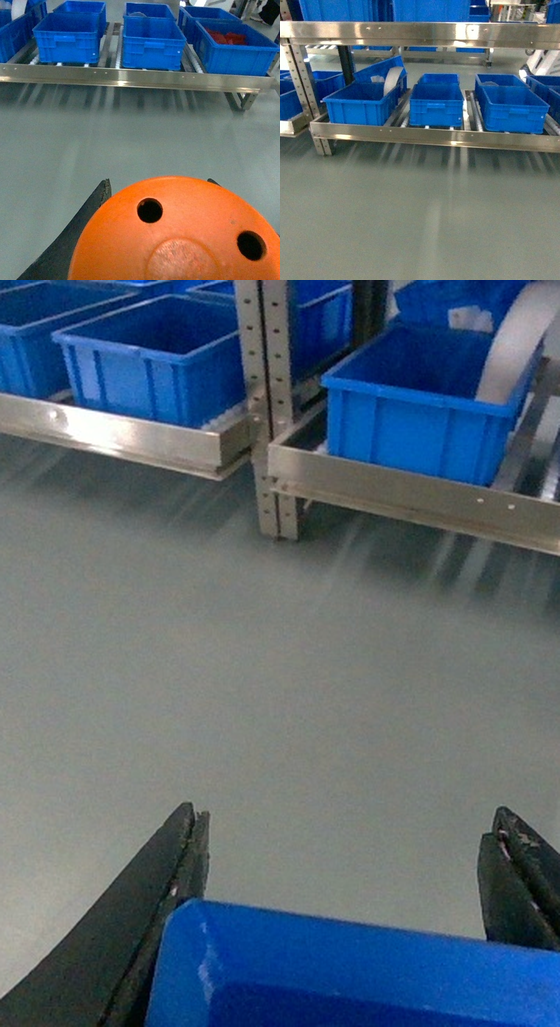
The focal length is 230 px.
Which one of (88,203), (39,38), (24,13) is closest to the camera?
(88,203)

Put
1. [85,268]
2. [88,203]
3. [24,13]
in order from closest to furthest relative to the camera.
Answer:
[85,268]
[88,203]
[24,13]

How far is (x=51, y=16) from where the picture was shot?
4.782 feet

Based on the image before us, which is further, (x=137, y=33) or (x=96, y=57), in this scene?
(x=137, y=33)

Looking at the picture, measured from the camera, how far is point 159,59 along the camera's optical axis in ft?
4.176

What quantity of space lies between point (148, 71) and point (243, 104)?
0.790 meters

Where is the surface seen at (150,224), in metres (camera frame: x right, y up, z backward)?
(0.003, -0.027, -0.073)

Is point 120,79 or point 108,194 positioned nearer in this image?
point 108,194

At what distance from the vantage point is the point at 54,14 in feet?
4.807

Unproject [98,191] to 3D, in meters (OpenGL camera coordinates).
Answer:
(-0.018, -0.022, -0.101)

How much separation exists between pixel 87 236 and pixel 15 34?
152.8cm

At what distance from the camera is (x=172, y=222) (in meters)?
0.073

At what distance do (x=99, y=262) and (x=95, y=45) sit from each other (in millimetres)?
1313

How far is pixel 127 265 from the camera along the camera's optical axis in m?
0.065

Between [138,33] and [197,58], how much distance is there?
430 millimetres

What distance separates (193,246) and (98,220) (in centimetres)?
3.1

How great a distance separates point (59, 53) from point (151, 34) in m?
0.652

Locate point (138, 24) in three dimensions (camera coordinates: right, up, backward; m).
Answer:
(-0.015, 0.752, -1.530)

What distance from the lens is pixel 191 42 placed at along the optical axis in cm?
165.4

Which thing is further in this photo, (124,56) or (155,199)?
(124,56)

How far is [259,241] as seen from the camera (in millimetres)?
70

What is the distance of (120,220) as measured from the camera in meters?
0.075

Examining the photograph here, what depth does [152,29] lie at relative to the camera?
155.1 cm
